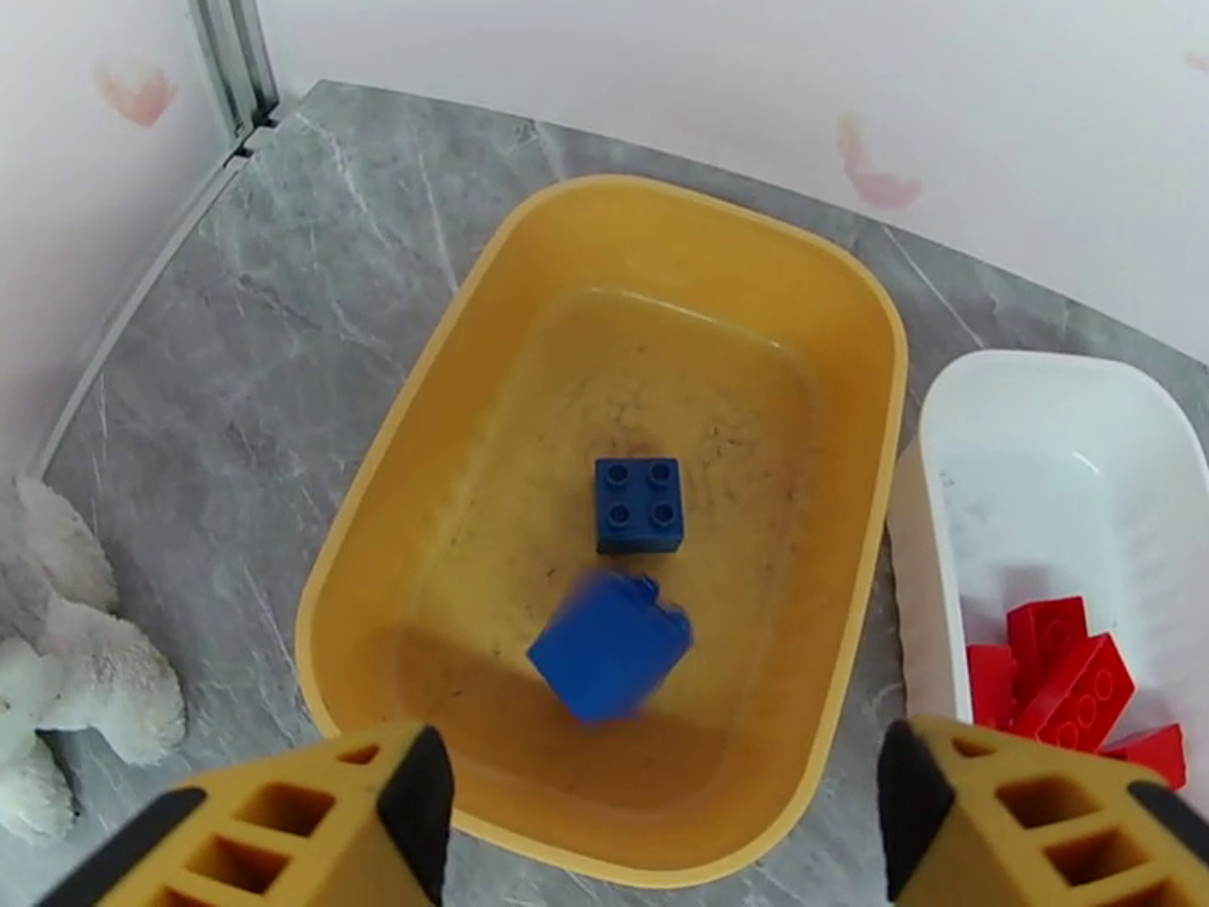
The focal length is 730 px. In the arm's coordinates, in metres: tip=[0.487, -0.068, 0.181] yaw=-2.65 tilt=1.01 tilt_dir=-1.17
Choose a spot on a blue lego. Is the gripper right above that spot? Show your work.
Blue lego: pixel (610, 646)
Spot straight below the gripper: (604, 768)
Gap right in the picture: about -0.003 m
Gap up in the picture: about 0.038 m
Picture right, in the arm's axes = (cos(yaw), sin(yaw)) = (cos(-2.65), sin(-2.65)) = (-0.882, -0.472)
Picture up, in the arm's axes = (-sin(yaw), cos(yaw)) = (0.472, -0.882)
Move = gap right * picture right + gap up * picture up = -0.003 * (-0.882, -0.472) + 0.038 * (0.472, -0.882) = (0.021, -0.032) m
Target = tip + move = (0.487, -0.068) + (0.021, -0.032) = (0.508, -0.100) m
Length of the move = sqrt(0.021^2 + (-0.032)^2) = 0.038 m
Lined up (within 0.02 m)? 0.038 >= 0.02, so no
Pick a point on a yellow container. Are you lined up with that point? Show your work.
Yellow container: pixel (634, 318)
Spot straight below the gripper: (604, 768)
Gap right in the picture: about 0.006 m
Gap up in the picture: about 0.192 m
Picture right, in the arm's axes = (cos(yaw), sin(yaw)) = (cos(-2.65), sin(-2.65)) = (-0.882, -0.472)
Picture up, in the arm's axes = (-sin(yaw), cos(yaw)) = (0.472, -0.882)
Move = gap right * picture right + gap up * picture up = 0.006 * (-0.882, -0.472) + 0.192 * (0.472, -0.882) = (0.085, -0.172) m
Target = tip + move = (0.487, -0.068) + (0.085, -0.172) = (0.572, -0.240) m
Length of the move = sqrt(0.085^2 + (-0.172)^2) = 0.192 m
Lined up (within 0.02 m)? 0.192 >= 0.02, so no
